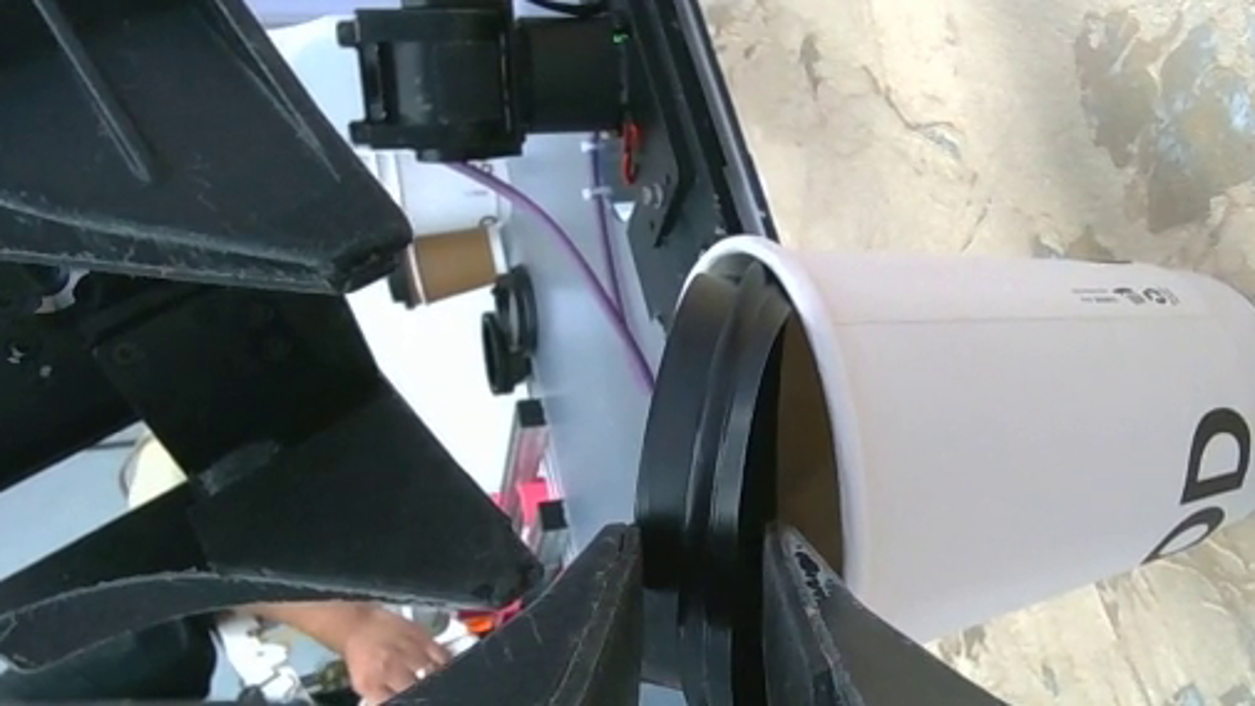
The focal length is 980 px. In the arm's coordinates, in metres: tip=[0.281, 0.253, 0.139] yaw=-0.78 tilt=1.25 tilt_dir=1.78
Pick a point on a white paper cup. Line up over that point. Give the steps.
White paper cup: pixel (1017, 438)
Where the gripper would land: (1168, 465)
Offset right in the picture ≈ 0.007 m (measured in the arm's xy plane; from this camera angle, the point appears left of the landing spot)
Offset up in the picture ≈ 0.013 m
Picture right, in the arm's axes = (cos(yaw), sin(yaw)) = (cos(-0.78), sin(-0.78)) = (0.711, -0.703)
Picture up, in the arm's axes = (-sin(yaw), cos(yaw)) = (0.703, 0.711)
Move = offset right · picture right + offset up · picture up = 0.007 · (0.711, -0.703) + 0.013 · (0.703, 0.711) = (0.014, 0.004) m
New position = tip + move = (0.281, 0.253) + (0.014, 0.004) = (0.295, 0.257) m
Distance to move = √(0.014² + 0.004²) = 0.015 m
Already lined up (within 0.02 m)? 0.015 < 0.02, so yes
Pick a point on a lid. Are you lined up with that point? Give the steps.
Lid: pixel (699, 413)
Where the gripper would land: (1168, 465)
Offset right in the picture ≈ -0.001 m
Offset up in the picture ≈ 0.020 m
Picture right, in the arm's axes = (cos(yaw), sin(yaw)) = (cos(-0.78), sin(-0.78)) = (0.711, -0.703)
Picture up, in the arm's axes = (-sin(yaw), cos(yaw)) = (0.703, 0.711)
Move = offset right · picture right + offset up · picture up = -0.001 · (0.711, -0.703) + 0.020 · (0.703, 0.711) = (0.013, 0.015) m
New position = tip + move = (0.281, 0.253) + (0.013, 0.015) = (0.294, 0.268) m
Distance to move = √(0.013² + 0.015²) = 0.01985 m
Lined up (within 0.02 m)? 0.01985 < 0.02, so yes
